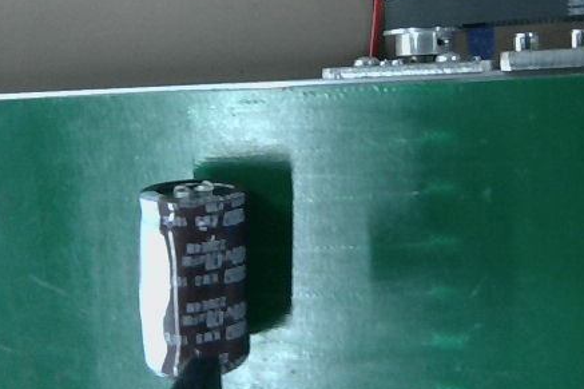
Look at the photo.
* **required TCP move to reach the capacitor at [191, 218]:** 60 mm left / 34 mm up / 20 mm forward.
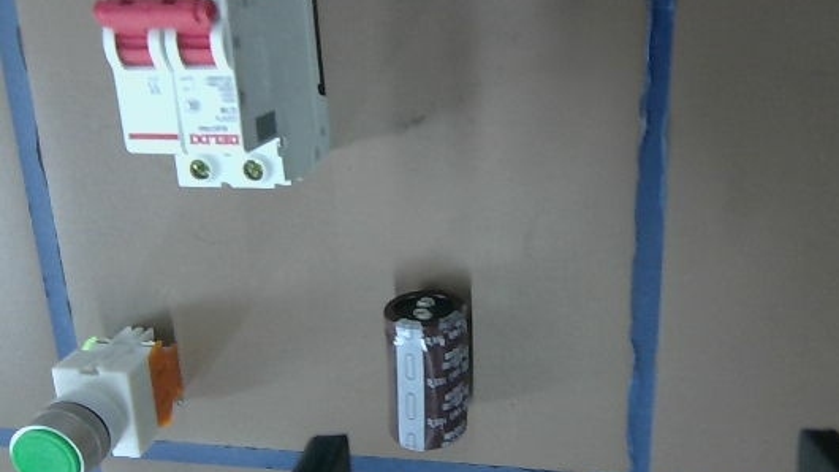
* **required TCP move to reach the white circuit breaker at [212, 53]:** 91 mm left / 89 mm up / 43 mm forward.
